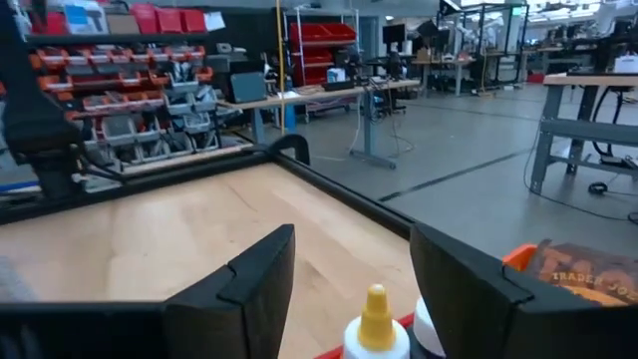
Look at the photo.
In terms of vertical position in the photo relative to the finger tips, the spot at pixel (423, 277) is further down.
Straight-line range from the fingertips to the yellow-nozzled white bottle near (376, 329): 4.2 cm.
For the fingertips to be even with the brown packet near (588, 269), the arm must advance 8.7 cm.
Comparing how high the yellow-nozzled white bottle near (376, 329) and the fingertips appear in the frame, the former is lower.
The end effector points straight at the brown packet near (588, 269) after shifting 17.2 cm right and 7.8 cm down.
